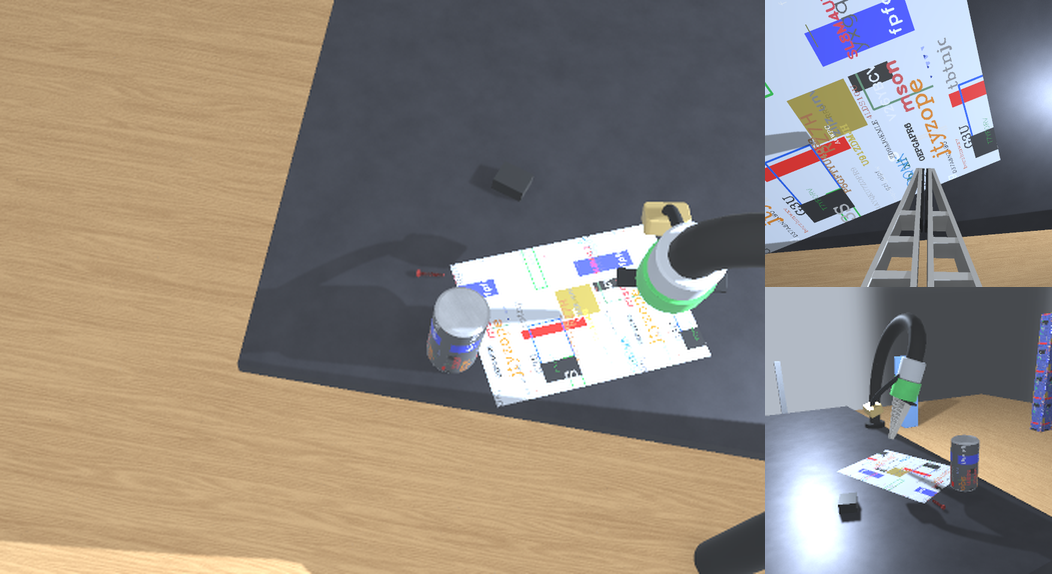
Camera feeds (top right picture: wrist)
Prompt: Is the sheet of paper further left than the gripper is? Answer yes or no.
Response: Yes

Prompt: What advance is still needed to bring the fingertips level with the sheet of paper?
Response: 2.7 inches

